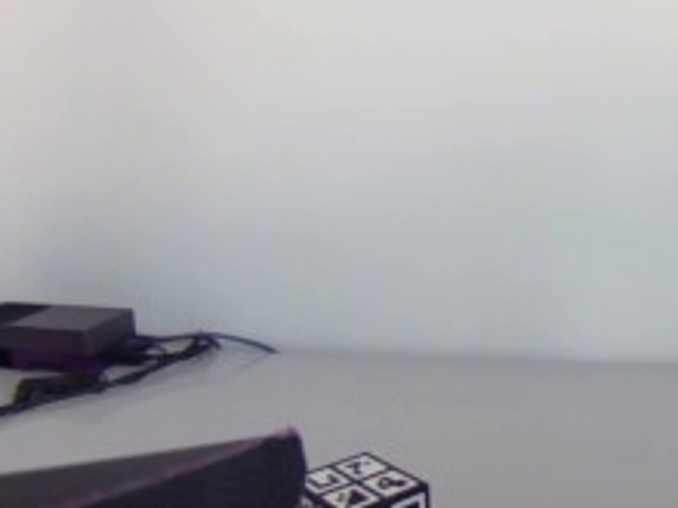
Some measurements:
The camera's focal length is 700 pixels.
Give an estimate of the distance between the spot at <479, 337> and the spot at <44, 383>. Use mm. -> 508 millimetres
Now find how far the spot at <312, 441> is from the spot at <106, 204>. Use mm. -> 507 millimetres
Looking at this photo, would you say the spot at <164, 192> is nearer to the camera than the spot at <605, 370>? -> no
distance from camera to the spot at <602, 432>, in mm? -> 563 millimetres
